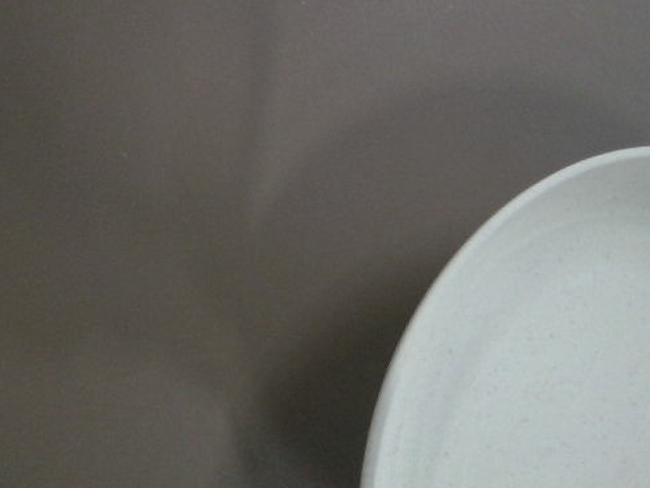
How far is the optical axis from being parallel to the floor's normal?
15°

